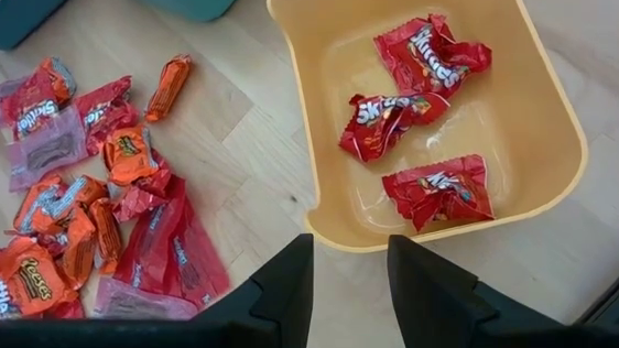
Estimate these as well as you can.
Prompt: Please determine how far apart the spot at (596, 149) and the spot at (299, 79) are. [centimeters] A rough figure will do.
Response: 20 cm

Prompt: camera to the spot at (344, 56) distance pls
[centimeters] A rough figure will do.
Response: 30 cm

Prompt: Checking: how far is the spot at (67, 147) from my camera right now in centimeters? A rough figure will do.
Response: 39 cm

Prompt: Which is the closer of the two, the spot at (13, 173) or the spot at (596, 149)?
Response: the spot at (596, 149)

Prompt: For the spot at (299, 79) and the spot at (151, 137), whose distance to the camera is larger?
Response: the spot at (151, 137)

